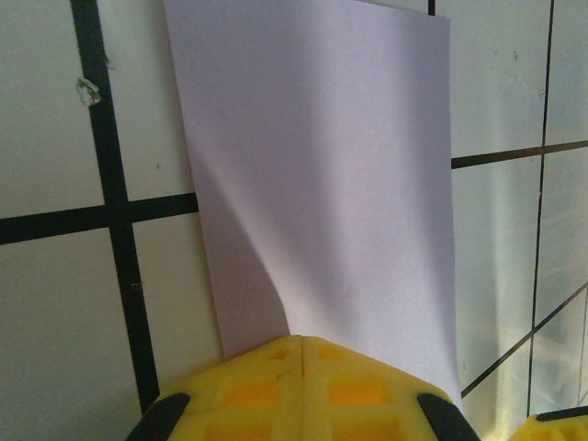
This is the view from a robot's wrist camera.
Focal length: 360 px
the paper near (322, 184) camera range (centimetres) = 9.4
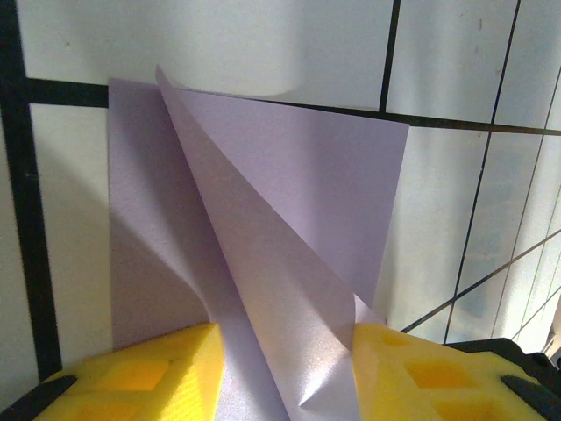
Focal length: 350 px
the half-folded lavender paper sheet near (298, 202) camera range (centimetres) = 10.1
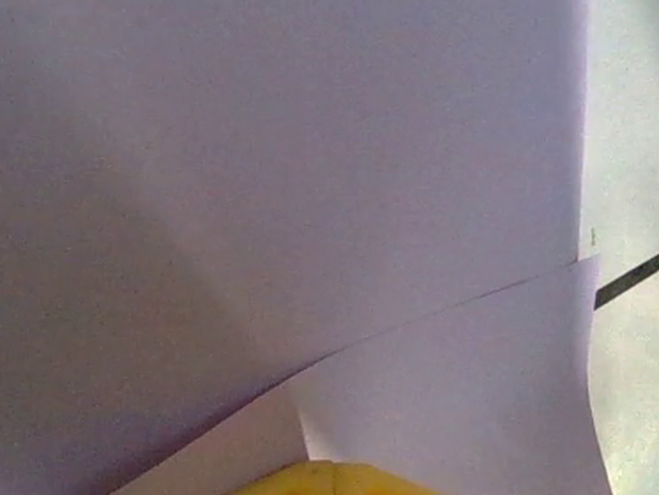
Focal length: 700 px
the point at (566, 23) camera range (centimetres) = 10.9
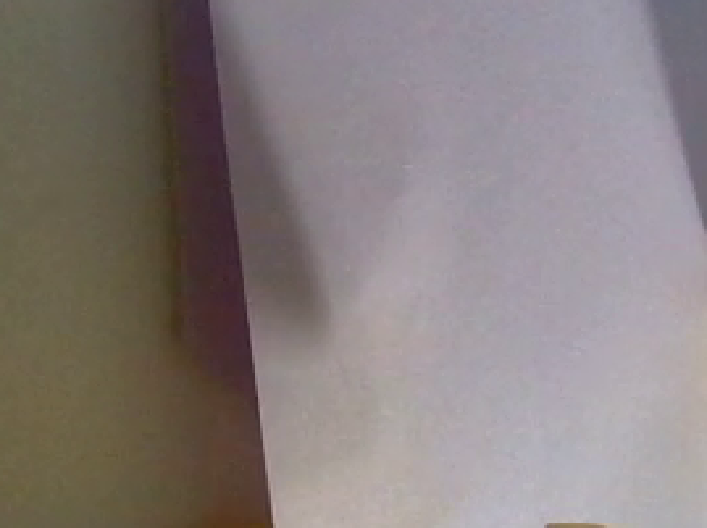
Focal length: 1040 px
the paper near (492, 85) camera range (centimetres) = 9.9
